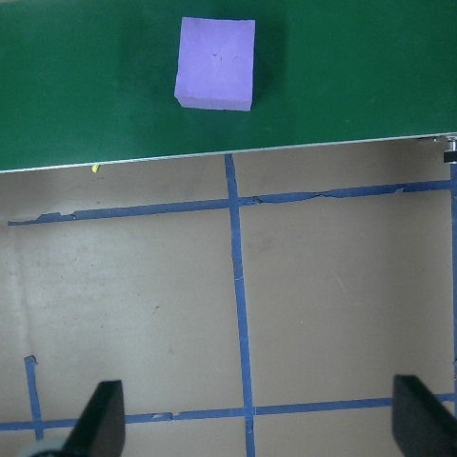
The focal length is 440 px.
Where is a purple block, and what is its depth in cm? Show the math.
Position in the image: (214, 78)
Edge pixels: (212, 109), (216, 20)
Apparent size = √((216 − 212)² + (109 − 20)²) = 89 px
Real size ≈ 7.1 cm
Depth = focal length × real size / apparent size = 440 × 7.1 / 89 = 35.1 cm
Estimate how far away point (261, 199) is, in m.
0.481
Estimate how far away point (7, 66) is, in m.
0.396
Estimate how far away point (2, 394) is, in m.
0.513
